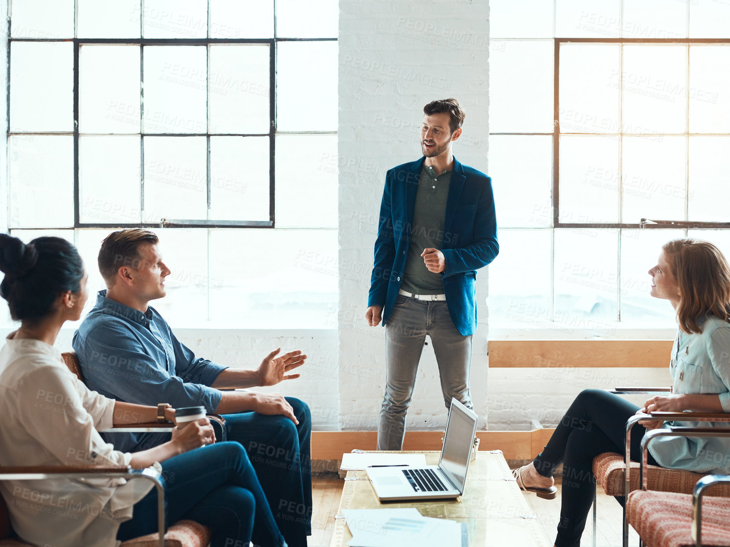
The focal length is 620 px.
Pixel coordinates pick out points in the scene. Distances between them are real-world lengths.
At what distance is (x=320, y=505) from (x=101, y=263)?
1.62 meters

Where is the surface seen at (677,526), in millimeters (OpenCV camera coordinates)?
(803, 652, 1607)

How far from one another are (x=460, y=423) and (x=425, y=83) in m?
1.98

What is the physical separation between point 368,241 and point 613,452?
161cm

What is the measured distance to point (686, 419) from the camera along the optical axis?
6.40ft

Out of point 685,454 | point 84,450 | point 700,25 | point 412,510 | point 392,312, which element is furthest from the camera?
point 700,25

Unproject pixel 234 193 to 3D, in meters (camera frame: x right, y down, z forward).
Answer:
(-0.77, -0.47, 3.61)

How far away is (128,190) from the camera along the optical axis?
3.61 meters

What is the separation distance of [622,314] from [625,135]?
3.37ft

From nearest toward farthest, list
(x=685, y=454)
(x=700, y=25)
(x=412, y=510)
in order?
(x=412, y=510)
(x=685, y=454)
(x=700, y=25)

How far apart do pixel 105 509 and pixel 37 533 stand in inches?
6.9

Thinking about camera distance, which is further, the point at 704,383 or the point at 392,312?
the point at 392,312

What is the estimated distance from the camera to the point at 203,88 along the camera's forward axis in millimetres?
3598

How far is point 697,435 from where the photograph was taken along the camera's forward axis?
1.81m

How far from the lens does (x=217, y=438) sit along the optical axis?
2.01 meters

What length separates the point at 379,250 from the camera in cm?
293

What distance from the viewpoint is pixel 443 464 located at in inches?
80.8

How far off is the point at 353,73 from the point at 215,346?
1.70 m

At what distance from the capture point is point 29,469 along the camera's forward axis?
141cm

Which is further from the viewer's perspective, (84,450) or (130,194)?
(130,194)

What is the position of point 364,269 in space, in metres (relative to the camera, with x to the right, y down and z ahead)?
(-0.01, -0.02, 3.34)

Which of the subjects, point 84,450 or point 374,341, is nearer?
point 84,450

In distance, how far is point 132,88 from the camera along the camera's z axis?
361 centimetres
